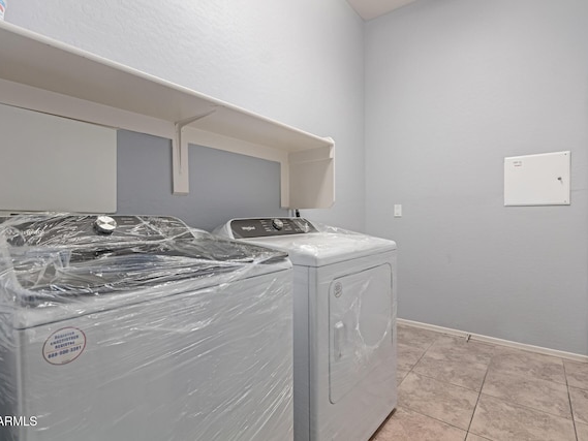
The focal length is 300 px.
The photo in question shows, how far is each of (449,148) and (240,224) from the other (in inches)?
82.0

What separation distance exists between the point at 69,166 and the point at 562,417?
102 inches

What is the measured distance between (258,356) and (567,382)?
2187mm

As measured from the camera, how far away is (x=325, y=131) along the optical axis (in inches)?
96.4

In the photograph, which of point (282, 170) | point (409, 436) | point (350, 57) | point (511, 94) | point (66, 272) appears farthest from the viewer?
point (350, 57)

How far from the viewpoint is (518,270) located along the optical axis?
2.32 m

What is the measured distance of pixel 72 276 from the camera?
0.62 meters

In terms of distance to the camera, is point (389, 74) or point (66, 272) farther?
point (389, 74)

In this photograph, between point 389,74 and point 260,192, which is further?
point 389,74

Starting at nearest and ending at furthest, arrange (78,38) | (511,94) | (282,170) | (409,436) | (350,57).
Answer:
(78,38) → (409,436) → (282,170) → (511,94) → (350,57)

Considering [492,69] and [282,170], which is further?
[492,69]

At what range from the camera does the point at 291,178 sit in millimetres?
2004

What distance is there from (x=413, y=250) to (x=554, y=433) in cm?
155

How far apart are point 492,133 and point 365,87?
4.17 feet

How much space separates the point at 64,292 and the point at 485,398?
2128mm

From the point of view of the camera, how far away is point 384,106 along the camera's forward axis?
115 inches

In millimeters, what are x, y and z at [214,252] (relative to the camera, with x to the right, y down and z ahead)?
(-252, 102, 939)

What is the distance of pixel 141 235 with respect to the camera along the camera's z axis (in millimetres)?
1048

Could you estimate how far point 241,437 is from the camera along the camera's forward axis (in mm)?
795

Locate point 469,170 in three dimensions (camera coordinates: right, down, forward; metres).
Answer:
(1.49, -0.42, 2.51)

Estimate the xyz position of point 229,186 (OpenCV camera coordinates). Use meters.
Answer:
(-0.36, -0.19, 1.68)

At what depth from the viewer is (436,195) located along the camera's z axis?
105 inches

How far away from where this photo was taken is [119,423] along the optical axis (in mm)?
571
